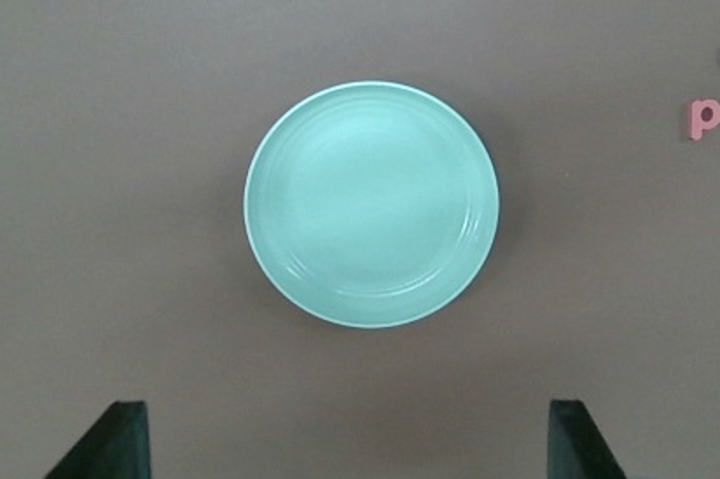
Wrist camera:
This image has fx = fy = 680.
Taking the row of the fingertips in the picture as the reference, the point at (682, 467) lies below it.
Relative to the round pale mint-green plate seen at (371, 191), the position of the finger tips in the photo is lower.
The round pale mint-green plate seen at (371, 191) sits 0.384 metres from the gripper's fingertips.
